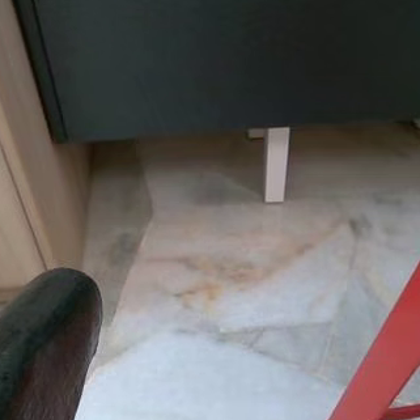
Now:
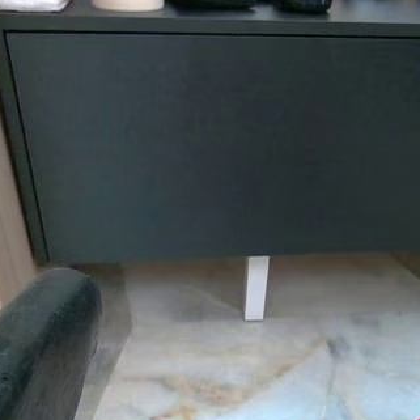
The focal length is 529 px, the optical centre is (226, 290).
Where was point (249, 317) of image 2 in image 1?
[269, 199]
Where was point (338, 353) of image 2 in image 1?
[359, 232]
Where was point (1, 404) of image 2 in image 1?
on the gripper
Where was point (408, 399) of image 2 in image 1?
out of view
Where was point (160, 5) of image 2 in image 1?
out of view
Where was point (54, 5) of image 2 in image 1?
out of view
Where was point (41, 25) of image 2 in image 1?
out of view
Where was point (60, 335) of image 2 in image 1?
on the gripper
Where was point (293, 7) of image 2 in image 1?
out of view
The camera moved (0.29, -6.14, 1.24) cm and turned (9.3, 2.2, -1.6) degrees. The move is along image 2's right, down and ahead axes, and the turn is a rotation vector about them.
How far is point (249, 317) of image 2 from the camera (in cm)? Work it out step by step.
Match in image 1: (269, 199)
Lens distortion: small
With the camera's turn undone = (269, 199) rotated by (-9.3, -2.2, 1.6) degrees = (249, 287)
Shift in y = 287 - 317 = -30 px
Pixels from centre = 287 - 290 = -3 px
Depth = (focal length · move down - pixels from centre · move ahead) / shift = (529 · (-6.14) - (-3) · 1.24) / (-30) = (-3248.06 - (-3.72)) / (-30) = -3244.34 / (-30) = 108.1 cm
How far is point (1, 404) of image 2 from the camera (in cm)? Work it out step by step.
Match in image 1: it moves with the camera, so can't triangulate
Depth ≈ 6.3 cm
